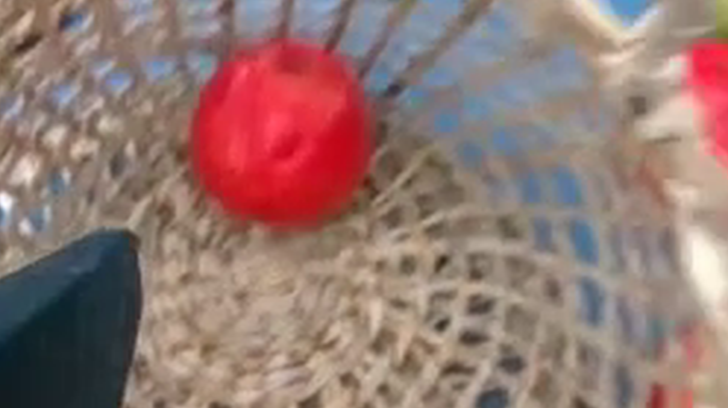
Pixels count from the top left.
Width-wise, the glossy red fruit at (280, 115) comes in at 3 inches.
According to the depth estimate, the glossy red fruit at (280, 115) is 15 inches from the camera.
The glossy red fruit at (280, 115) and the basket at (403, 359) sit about 5 inches from each other.
